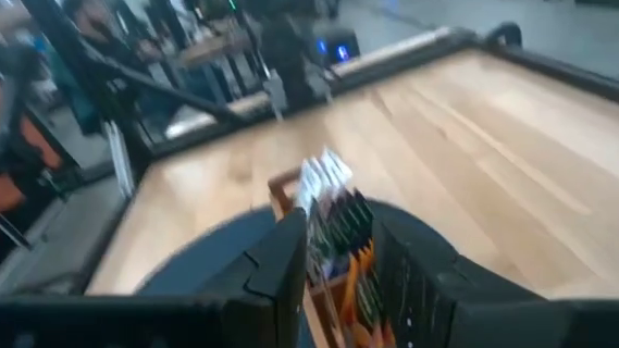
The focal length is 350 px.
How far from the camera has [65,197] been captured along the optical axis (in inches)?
29.50

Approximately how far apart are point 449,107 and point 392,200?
0.229m

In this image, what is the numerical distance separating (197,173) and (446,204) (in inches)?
17.38

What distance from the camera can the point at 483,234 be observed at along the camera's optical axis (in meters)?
0.334

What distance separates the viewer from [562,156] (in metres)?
0.384

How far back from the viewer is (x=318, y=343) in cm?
24.4

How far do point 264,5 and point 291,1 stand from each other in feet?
0.114

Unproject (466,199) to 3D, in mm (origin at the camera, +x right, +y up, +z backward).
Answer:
(168, -27, -379)

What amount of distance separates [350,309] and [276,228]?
0.186 metres

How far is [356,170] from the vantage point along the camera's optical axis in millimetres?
490

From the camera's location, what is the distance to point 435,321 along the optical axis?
66mm

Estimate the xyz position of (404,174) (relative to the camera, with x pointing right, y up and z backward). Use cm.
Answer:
(12.0, -0.1, -44.9)

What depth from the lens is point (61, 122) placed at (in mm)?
3325

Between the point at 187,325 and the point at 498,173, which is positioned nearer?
the point at 187,325

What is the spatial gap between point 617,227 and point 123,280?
1.741 feet

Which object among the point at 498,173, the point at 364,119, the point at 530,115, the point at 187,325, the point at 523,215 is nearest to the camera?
the point at 187,325

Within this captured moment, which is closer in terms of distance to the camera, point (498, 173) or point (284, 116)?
point (498, 173)

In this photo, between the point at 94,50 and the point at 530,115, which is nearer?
the point at 530,115

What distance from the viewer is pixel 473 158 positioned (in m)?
0.431

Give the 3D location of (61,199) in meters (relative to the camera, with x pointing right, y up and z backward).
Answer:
(-0.530, -0.055, -0.747)

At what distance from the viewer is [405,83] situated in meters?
0.683

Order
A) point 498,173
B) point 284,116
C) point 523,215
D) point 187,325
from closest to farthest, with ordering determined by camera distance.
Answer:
1. point 187,325
2. point 523,215
3. point 498,173
4. point 284,116

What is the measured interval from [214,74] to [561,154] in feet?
6.922
